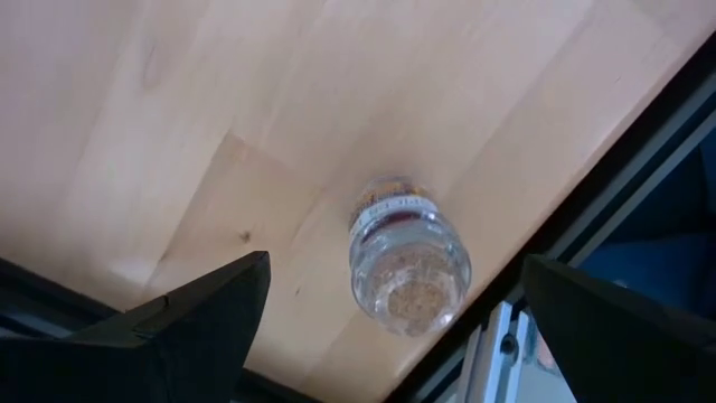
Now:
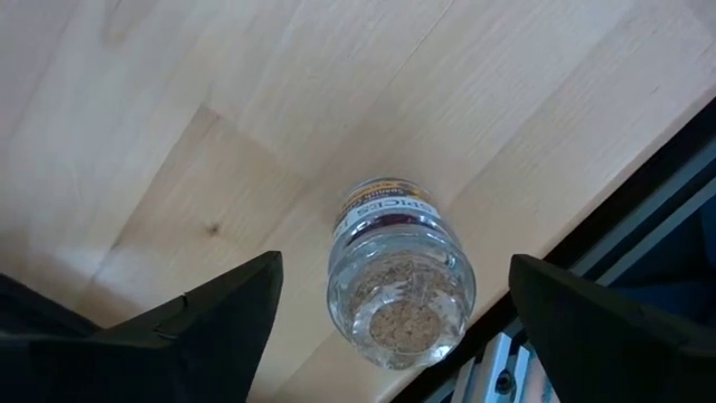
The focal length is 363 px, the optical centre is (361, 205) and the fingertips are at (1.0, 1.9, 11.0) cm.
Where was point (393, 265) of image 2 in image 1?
[402, 254]
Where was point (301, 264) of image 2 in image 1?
[324, 259]
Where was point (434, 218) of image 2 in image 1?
[433, 212]
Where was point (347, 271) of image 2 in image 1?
[365, 262]
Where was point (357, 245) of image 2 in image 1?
[372, 241]
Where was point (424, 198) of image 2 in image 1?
[423, 195]
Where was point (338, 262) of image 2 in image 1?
[357, 256]
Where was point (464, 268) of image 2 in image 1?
[460, 251]
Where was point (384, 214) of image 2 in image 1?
[391, 213]
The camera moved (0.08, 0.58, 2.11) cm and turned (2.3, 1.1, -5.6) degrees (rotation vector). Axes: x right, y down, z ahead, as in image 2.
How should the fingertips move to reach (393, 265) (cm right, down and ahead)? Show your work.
Match in image 1: (402, 254)
Lens distortion: small
Corrected for the turn = (402, 254) rotated by (-2.3, -1.1, 5.6) degrees = (389, 272)
Shift in y = 272 - 265 = 7 px, too small to triangulate
Depth: about 8.6 cm
Right of the camera = (x - centre x) * depth / focal length = (393 - 361) * 8.6 / 363 = 0.8 cm
Down from the camera = (y - centre y) * depth / focal length = (265 - 205) * 8.6 / 363 = 1.4 cm
Offset = (right, down, depth) - fingertips = (0.8, 1.4, 8.6) - (1.0, 1.9, 11.0) = (-0.2, -0.5, -2.4) cm
Would the fingertips close on that exact spot? maybe
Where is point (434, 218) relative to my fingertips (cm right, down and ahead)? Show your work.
Match in image 1: (433, 212)
Lens distortion: small
Corrected for the turn = (433, 212) rotated by (-2.3, -1.1, 5.6) degrees = (424, 233)
Shift in y = 233 - 218 = 15 px
Pixels from centre = 233 - 205 = 28 px
Depth = (focal length * move down - pixels from centre * move ahead) / shift = (363 * 0.58 - 28 * 2.11) / 15 = (210.54 - 59.08) / 15 = 151.46 / 15 = 10.1 cm
Right of the camera = (x - centre x) * depth / focal length = (434 - 361) * 10.1 / 363 = 2.0 cm
Down from the camera = (y - centre y) * depth / focal length = (218 - 205) * 10.1 / 363 = 0.4 cm
Offset = (right, down, depth) - fingertips = (2.0, 0.4, 10.1) - (1.0, 1.9, 11.0) = (1.0, -1.5, -0.9) cm
Would the fingertips close on that exact spot? maybe
